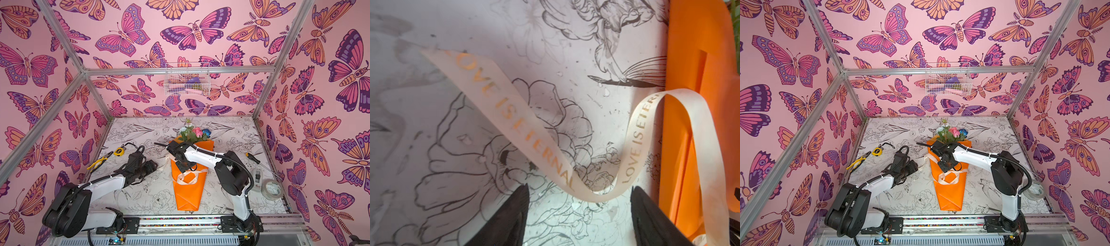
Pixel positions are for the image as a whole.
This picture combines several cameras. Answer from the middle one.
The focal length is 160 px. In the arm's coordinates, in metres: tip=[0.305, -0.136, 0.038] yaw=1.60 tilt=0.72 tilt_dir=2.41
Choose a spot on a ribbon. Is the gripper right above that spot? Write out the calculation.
Ribbon: at (518, 123)
Where the gripper would land: (559, 180)
Offset right in the picture: about -0.029 m
Offset up in the picture: about 0.040 m
Picture right, in the arm's axes = (cos(yaw), sin(yaw)) = (cos(1.60), sin(1.60)) = (-0.029, 1.000)
Picture up, in the arm's axes = (-sin(yaw), cos(yaw)) = (-1.000, -0.029)
Move = offset right * picture right + offset up * picture up = -0.029 * (-0.029, 1.000) + 0.040 * (-1.000, -0.029) = (-0.039, -0.030) m
New position = tip + move = (0.305, -0.136) + (-0.039, -0.030) = (0.266, -0.166) m
Distance to move = sqrt((-0.039)^2 + (-0.030)^2) = 0.049 m
Lined up (within 0.02 m)? 0.049 >= 0.02, so no
